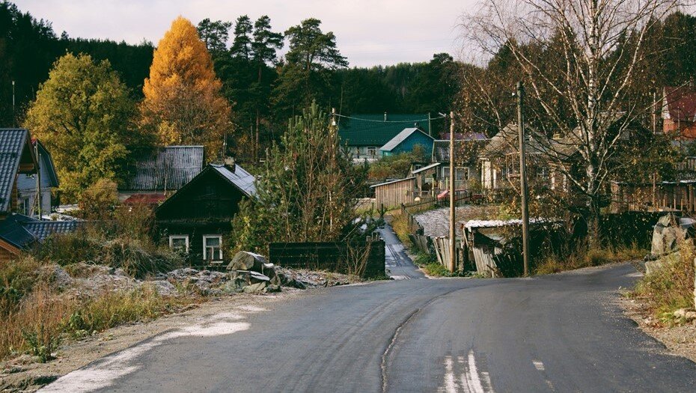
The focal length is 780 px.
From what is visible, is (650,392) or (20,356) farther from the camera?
(20,356)

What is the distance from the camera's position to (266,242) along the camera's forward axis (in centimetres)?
2647

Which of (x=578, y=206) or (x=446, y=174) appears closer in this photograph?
(x=578, y=206)

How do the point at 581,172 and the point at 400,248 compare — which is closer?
the point at 581,172

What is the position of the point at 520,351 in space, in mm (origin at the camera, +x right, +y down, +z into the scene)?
(2362, 2121, 10641)

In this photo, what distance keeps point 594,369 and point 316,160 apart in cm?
1727

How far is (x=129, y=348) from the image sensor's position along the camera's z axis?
426 inches

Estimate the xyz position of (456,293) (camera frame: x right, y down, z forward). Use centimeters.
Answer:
(248, 223, 1781)

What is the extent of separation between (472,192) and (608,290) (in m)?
34.0

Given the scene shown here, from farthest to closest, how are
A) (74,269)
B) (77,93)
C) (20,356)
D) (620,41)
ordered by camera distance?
(77,93) > (620,41) > (74,269) > (20,356)

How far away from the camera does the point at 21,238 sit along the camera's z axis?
27.7 m

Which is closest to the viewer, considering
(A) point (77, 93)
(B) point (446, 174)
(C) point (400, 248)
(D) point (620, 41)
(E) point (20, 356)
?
(E) point (20, 356)

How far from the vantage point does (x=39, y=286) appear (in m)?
16.2

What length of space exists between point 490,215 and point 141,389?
85.6 feet

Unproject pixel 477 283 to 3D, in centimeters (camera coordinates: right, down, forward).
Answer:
(359, 241, 2161)

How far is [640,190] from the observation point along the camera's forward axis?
97.1ft

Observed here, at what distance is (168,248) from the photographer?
22.5 metres

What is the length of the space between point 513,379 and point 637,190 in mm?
22242

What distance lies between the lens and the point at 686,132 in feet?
186

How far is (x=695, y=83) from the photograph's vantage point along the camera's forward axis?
33.5 metres

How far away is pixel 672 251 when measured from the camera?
1666 cm

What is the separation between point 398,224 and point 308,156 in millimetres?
27405

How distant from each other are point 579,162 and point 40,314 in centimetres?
2094
